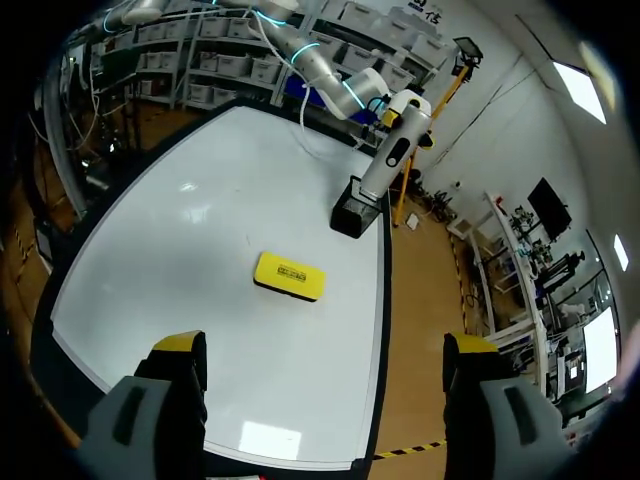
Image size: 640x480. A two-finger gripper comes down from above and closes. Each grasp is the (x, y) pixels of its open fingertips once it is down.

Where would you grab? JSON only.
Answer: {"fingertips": [[295, 307], [305, 262]]}

